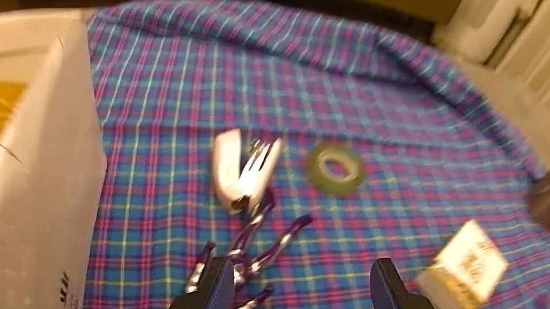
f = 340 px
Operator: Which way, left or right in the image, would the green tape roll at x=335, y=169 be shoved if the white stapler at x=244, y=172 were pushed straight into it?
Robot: Right.
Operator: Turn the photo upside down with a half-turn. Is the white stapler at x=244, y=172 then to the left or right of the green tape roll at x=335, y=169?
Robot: Right.
